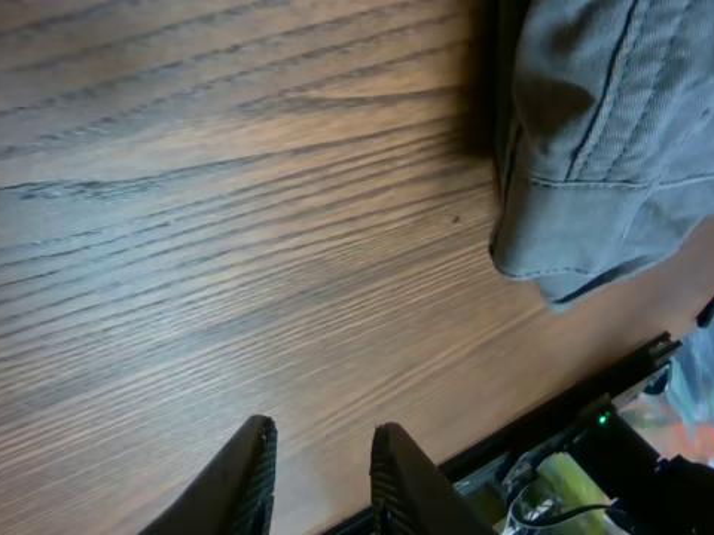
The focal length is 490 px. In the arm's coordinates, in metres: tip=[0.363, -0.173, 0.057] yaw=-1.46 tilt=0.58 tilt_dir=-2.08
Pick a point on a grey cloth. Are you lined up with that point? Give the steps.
Grey cloth: at (650, 83)
Spot straight below the gripper: (213, 242)
Offset right in the picture ≈ 0.103 m
Offset up in the picture ≈ 0.041 m
Picture right, in the arm's axes = (cos(yaw), sin(yaw)) = (cos(-1.46), sin(-1.46)) = (0.111, -0.994)
Picture up, in the arm's axes = (-sin(yaw), cos(yaw)) = (0.994, 0.111)
Move = offset right * picture right + offset up * picture up = 0.103 * (0.111, -0.994) + 0.041 * (0.994, 0.111) = (0.052, -0.098) m
New position = tip + move = (0.363, -0.173) + (0.052, -0.098) = (0.415, -0.271) m
Length of the move = sqrt(0.052^2 + (-0.098)^2) = 0.111 m
Lined up (within 0.02 m)? 0.111 >= 0.02, so no
